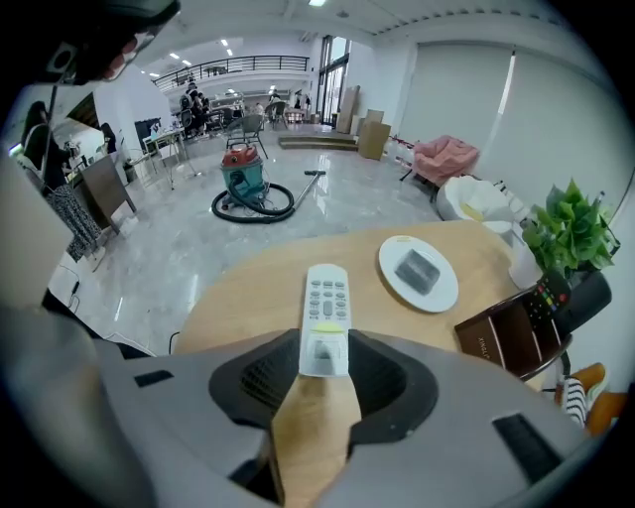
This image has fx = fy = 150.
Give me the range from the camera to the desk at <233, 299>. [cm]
The distance between the lens and the desk at <233, 299> is 17.5 centimetres.
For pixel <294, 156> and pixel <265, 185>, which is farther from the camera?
Of pixel <294, 156> and pixel <265, 185>, the more distant from the viewpoint is pixel <294, 156>.
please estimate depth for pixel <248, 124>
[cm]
Pixel <248, 124> is at a depth of 159.0 centimetres.
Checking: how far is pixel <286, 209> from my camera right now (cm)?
Pixel <286, 209> sits 105.0 centimetres from the camera.
